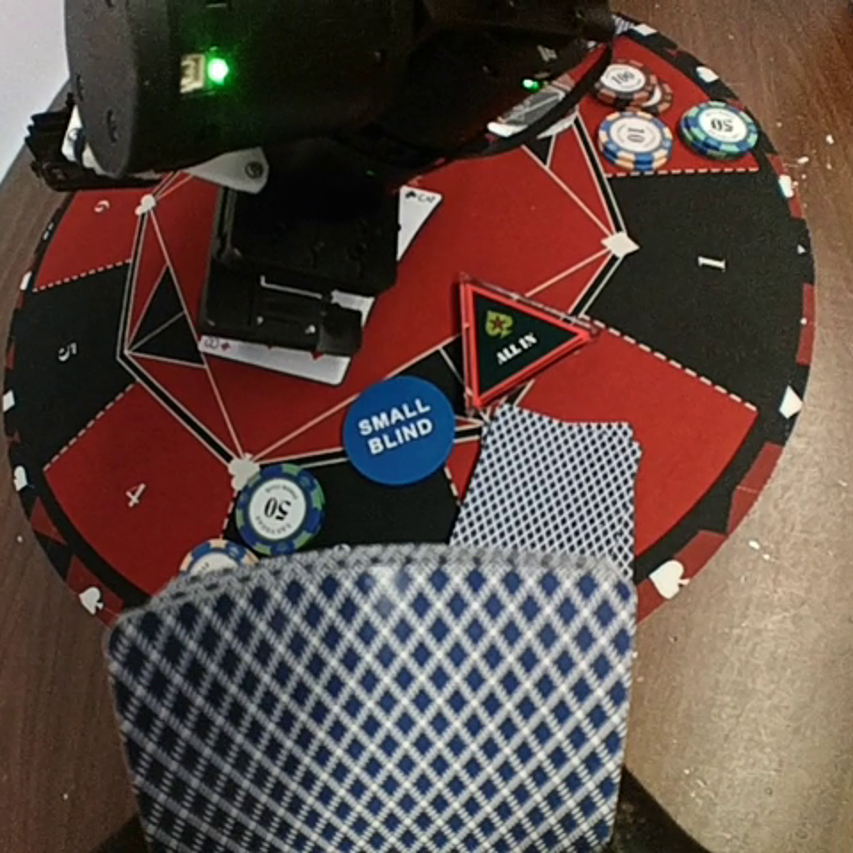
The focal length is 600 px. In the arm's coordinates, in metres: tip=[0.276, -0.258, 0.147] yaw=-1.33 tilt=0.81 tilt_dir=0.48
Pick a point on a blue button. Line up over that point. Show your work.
Blue button: at (398, 434)
Spot straight below the gripper: (402, 755)
Offset right in the picture ~ -0.033 m
Offset up in the picture ~ 0.109 m
Picture right, in the arm's axes = (cos(yaw), sin(yaw)) = (cos(-1.33), sin(-1.33)) = (0.238, -0.971)
Picture up, in the arm's axes = (-sin(yaw), cos(yaw)) = (0.971, 0.238)
Move = offset right * picture right + offset up * picture up = -0.033 * (0.238, -0.971) + 0.109 * (0.971, 0.238) = (0.098, 0.058) m
Target = tip + move = (0.276, -0.258) + (0.098, 0.058) = (0.374, -0.200) m
Distance to move = sqrt(0.098**2 + 0.058**2) = 0.114 m
Lined up already (within 0.02 m)? 0.114 >= 0.02, so no
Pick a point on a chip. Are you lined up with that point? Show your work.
Chip: at (283, 498)
Spot straight below the gripper: (402, 755)
Offset right in the picture ~ -0.083 m
Offset up in the picture ~ 0.083 m
Picture right, in the arm's axes = (cos(yaw), sin(yaw)) = (cos(-1.33), sin(-1.33)) = (0.238, -0.971)
Picture up, in the arm's axes = (-sin(yaw), cos(yaw)) = (0.971, 0.238)
Move = offset right * picture right + offset up * picture up = -0.083 * (0.238, -0.971) + 0.083 * (0.971, 0.238) = (0.061, 0.100) m
Target = tip + move = (0.276, -0.258) + (0.061, 0.100) = (0.337, -0.158) m
Distance to move = sqrt(0.061**2 + 0.100**2) = 0.117 m
Lined up (within 0.02 m)? 0.117 >= 0.02, so no
